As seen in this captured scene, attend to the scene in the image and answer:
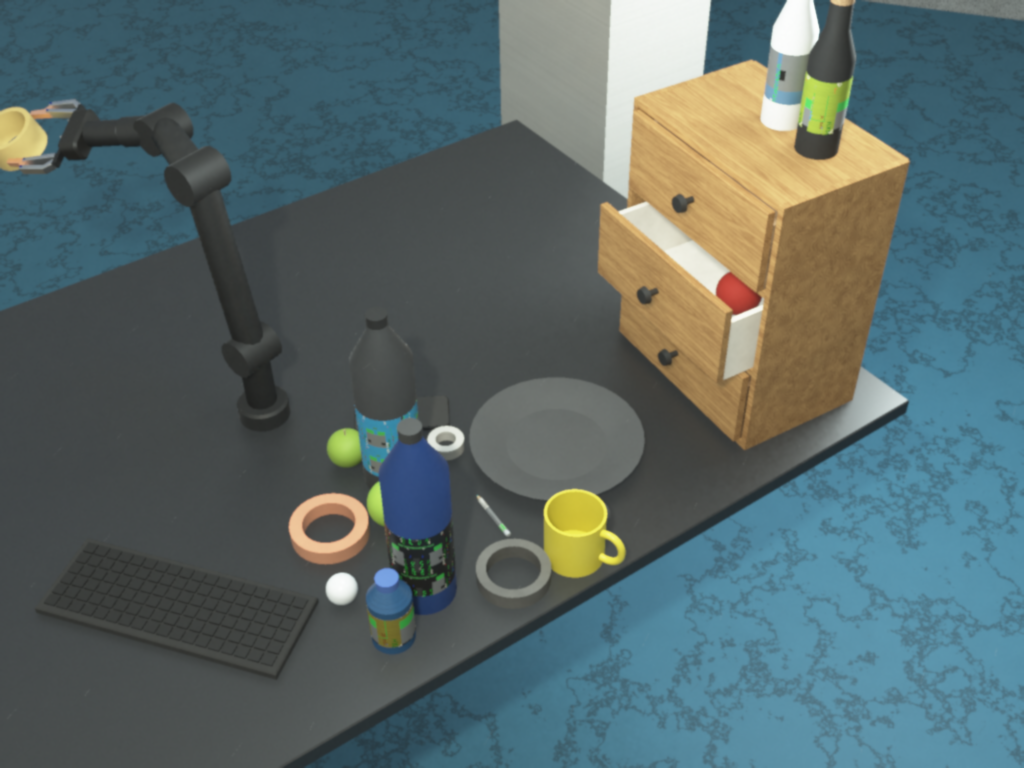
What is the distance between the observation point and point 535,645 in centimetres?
252.6

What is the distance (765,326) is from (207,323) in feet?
3.175

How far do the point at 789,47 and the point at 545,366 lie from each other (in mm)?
651

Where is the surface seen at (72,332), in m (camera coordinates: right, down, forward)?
(-0.753, -0.088, 2.104)

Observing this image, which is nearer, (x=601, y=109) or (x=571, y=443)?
(x=571, y=443)

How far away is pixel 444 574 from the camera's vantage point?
63.63 inches

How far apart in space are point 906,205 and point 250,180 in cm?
200.8

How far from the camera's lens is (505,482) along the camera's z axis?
180.7 cm

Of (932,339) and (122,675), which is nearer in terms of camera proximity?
(122,675)

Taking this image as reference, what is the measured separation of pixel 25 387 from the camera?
2001 mm

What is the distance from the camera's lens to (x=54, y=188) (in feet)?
12.505

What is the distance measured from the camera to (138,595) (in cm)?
166.2

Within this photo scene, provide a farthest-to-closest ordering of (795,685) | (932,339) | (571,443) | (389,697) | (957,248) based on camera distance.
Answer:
(957,248) → (932,339) → (795,685) → (571,443) → (389,697)

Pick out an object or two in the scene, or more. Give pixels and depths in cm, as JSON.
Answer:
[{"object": "bottle", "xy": [381, 390], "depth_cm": 167.1}]

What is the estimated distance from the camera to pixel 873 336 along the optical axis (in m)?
3.240

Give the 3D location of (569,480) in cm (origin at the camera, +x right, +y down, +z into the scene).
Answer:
(8.6, 14.4, 182.6)

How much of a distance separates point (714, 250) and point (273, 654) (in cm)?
81.5

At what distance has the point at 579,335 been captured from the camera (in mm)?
2082
